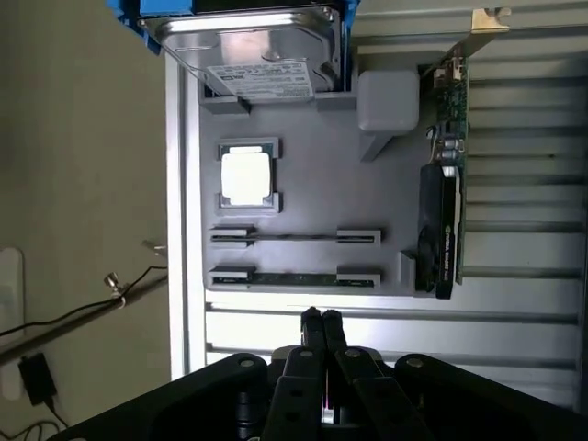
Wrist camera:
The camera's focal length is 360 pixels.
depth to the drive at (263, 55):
8 in.
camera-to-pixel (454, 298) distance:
12 in.
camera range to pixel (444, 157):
9 in.
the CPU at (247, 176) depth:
12 in.
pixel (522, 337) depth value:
12 in.
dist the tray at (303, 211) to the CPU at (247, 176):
2 in.
